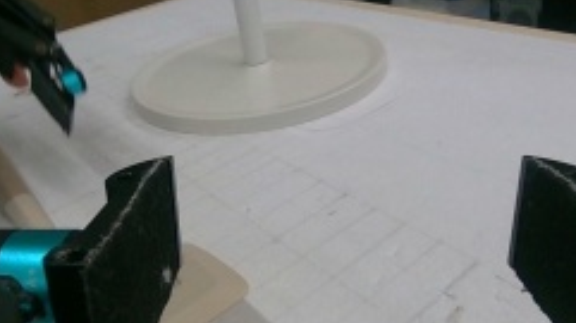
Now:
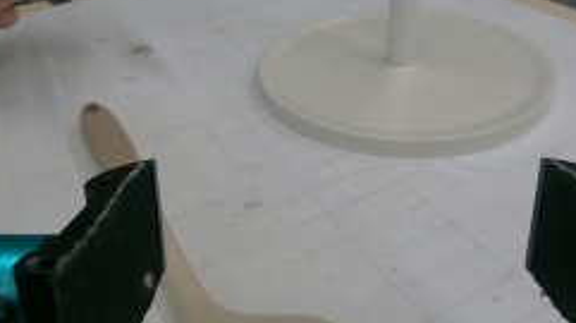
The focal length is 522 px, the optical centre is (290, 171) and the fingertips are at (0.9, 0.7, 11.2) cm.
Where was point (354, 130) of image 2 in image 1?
[216, 116]
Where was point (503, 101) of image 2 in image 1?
[341, 76]
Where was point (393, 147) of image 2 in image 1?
[248, 123]
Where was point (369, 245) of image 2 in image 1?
[227, 197]
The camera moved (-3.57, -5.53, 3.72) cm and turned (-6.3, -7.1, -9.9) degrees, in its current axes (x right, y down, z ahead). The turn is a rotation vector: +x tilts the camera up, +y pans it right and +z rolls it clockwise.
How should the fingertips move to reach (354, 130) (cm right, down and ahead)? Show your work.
In image 1: (216, 116)
Lens distortion: small
With the camera's turn undone = (216, 116) rotated by (6.3, 7.1, 9.9) degrees = (296, 51)
Parallax in y = 51 - 130 = -79 px
Pixels from centre = 51 - 171 = -120 px
Depth = (focal length * move down - pixels from centre * move ahead) / parallax = (522 * (-5.53) - (-120) * 3.72) / (-79) = (-2886.66 - (-446.4)) / (-79) = -2440.26 / (-79) = 30.9 cm
Right of the camera = (x - centre x) * depth / focal length = (354 - 290) * 30.9 / 522 = 3.8 cm
Down from the camera = (y - centre y) * depth / focal length = (130 - 171) * 30.9 / 522 = -2.4 cm
Offset = (right, down, depth) - fingertips = (3.8, -2.4, 30.9) - (0.9, 0.7, 11.2) = (2.9, -3.1, 19.7) cm
Between the fingers? no
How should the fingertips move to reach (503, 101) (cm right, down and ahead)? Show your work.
In image 1: (341, 76)
Lens distortion: small
With the camera's turn undone = (341, 76) rotated by (6.3, 7.1, 9.9) degrees = (431, 29)
Parallax in x = 431 - 503 = -72 px
Pixels from centre = 431 - 290 = 141 px
Depth = (focal length * move right - pixels from centre * move ahead) / parallax = (522 * (-3.57) - 141 * 3.72) / (-72) = (-1863.54 - 524.52) / (-72) = -2388.06 / (-72) = 33.2 cm
Right of the camera = (x - centre x) * depth / focal length = (503 - 290) * 33.2 / 522 = 13.5 cm
Down from the camera = (y - centre y) * depth / focal length = (101 - 171) * 33.2 / 522 = -4.5 cm
Offset = (right, down, depth) - fingertips = (13.5, -4.5, 33.2) - (0.9, 0.7, 11.2) = (12.6, -5.2, 22.0) cm
Between the fingers? no
